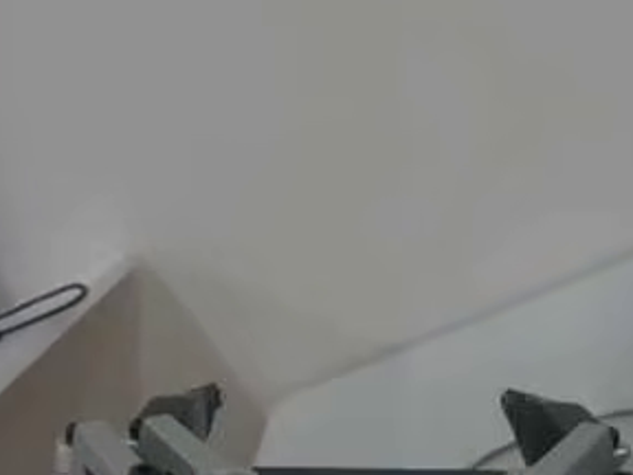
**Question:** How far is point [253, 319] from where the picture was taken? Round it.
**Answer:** 74 centimeters

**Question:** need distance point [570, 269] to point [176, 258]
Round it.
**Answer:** 38 centimeters

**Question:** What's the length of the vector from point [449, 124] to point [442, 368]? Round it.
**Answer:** 22 centimeters

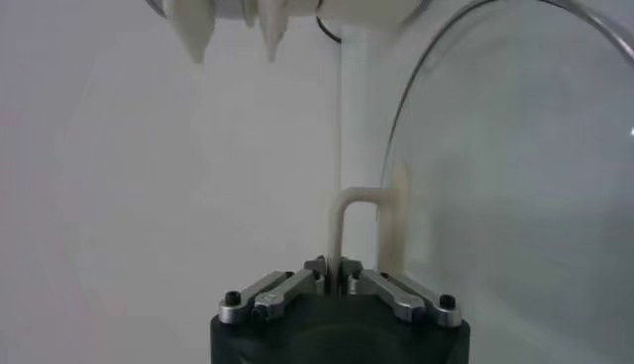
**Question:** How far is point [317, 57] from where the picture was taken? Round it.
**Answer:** 55 centimeters

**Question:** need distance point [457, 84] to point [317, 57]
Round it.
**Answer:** 38 centimeters

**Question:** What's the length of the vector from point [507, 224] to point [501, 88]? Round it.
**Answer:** 7 centimeters

